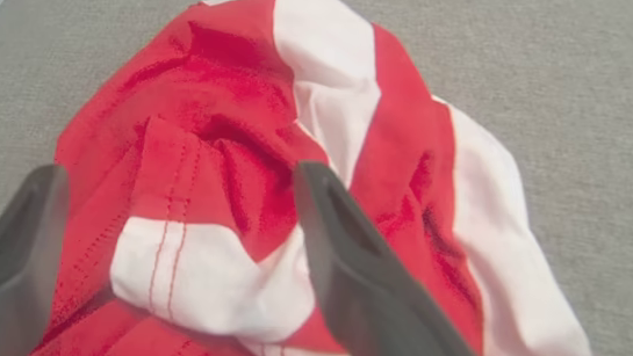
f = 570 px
[request] I want to know how far the point at <192, 212> is from the camera.
[reply] 15.8 centimeters
[request] camera to the point at <480, 147> distance pls
[reply] 20.7 centimeters
[request] How far into the scene is the point at <419, 87>, counting from the camera?
[reply] 20.9 centimeters
[request] I wonder if the point at <96, 153> is further away from the camera than the point at <23, 145>.
[reply] nope
[request] camera distance: the point at <443, 219> less than the point at <224, 331>?
[reply] nope
[request] How much distance lies between the point at <192, 212> and the point at <480, 147>, point to point?
[reply] 10.3 centimeters
[request] I'd like to know the distance between the point at <443, 219> and the point at <23, 145>.
[reply] 16.7 centimeters
